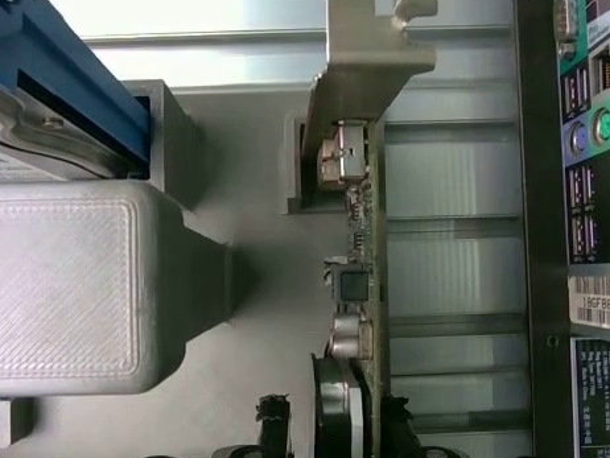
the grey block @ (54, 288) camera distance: 66 mm
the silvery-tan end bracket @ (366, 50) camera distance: 90 mm
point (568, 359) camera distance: 193 mm
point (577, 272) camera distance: 189 mm
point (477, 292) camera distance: 213 mm
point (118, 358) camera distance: 65 mm
